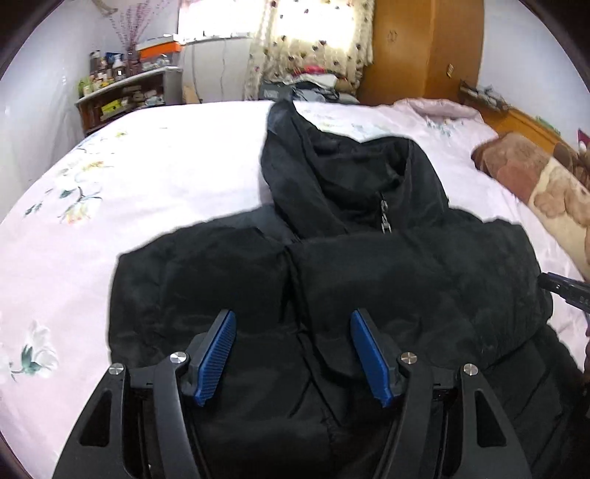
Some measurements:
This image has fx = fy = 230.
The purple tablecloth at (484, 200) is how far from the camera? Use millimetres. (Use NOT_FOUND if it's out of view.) NOT_FOUND
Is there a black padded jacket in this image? Yes
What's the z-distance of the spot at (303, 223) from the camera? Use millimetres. 202 mm or so.
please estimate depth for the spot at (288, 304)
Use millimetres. Estimated at 125 mm.
